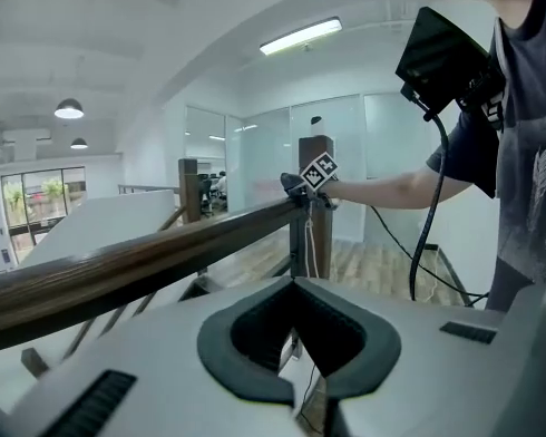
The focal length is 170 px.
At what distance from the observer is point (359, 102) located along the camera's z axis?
6.205 ft

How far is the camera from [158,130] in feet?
7.133

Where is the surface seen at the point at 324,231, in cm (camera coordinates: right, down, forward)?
(26.3, 6.9, 83.4)

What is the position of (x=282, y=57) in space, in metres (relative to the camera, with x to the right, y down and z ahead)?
(0.097, -2.887, 2.234)

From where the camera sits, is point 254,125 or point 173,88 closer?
point 173,88

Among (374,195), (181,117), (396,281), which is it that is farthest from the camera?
(181,117)

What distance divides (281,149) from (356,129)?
132.5cm

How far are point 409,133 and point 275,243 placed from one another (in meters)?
2.544

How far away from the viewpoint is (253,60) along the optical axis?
7.911 feet

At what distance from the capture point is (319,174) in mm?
422

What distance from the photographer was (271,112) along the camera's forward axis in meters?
2.757

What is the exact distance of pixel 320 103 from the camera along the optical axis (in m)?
2.219

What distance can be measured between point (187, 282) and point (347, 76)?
344.4 cm

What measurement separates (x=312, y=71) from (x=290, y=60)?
0.522 m

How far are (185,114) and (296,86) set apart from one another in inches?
75.51

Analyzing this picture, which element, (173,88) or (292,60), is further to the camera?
(292,60)

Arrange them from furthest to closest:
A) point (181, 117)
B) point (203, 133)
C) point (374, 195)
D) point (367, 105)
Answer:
point (203, 133) > point (181, 117) > point (367, 105) > point (374, 195)

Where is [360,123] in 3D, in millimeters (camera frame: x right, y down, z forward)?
(1247, -1361, 1979)

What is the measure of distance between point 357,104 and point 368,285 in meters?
2.402

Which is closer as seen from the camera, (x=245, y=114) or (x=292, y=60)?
(x=292, y=60)

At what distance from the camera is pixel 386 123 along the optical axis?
1.785m

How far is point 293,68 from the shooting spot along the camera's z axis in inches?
87.58

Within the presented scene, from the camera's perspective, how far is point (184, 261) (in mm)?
262
